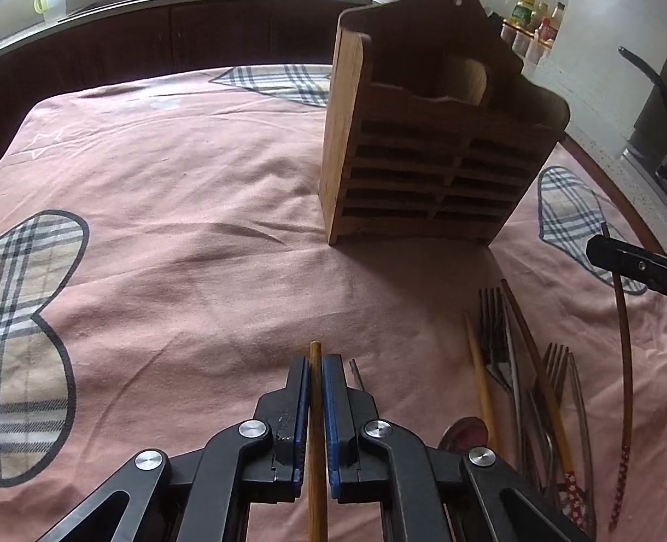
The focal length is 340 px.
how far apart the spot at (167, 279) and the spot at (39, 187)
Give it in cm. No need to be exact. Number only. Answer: 19
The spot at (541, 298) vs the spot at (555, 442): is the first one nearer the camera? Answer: no
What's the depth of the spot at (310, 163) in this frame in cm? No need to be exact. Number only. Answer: 28
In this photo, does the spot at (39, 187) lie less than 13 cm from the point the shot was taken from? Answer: no
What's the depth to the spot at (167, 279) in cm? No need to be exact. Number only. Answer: 19
